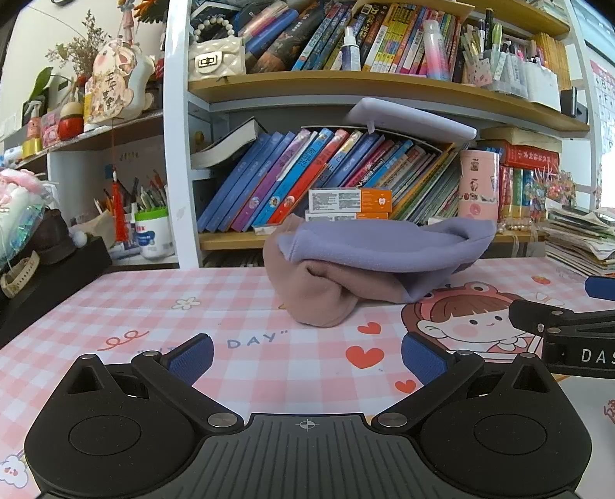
From where this photo was taken, how far away is the pink checked desk mat seen at <230, 308>?
[A] 130 mm
[B] 209 mm
[C] 334 mm
[D] 536 mm
C
Work out how far the bookshelf seen at <347, 87> is from the camera's viewpoint.
[A] 466 mm
[B] 291 mm
A
In the actual world, the pink checked desk mat seen at <230, 308> is how far from the bookshelf seen at <347, 87>?
[A] 423 mm
[B] 1705 mm
[C] 850 mm
[D] 211 mm
A
The spot at <100, 349> is how far from the spot at <529, 232>?
[A] 764 mm
[B] 1375 mm
A
Estimate depth: the spot at <100, 349>.
[A] 430 mm
[B] 234 mm
B
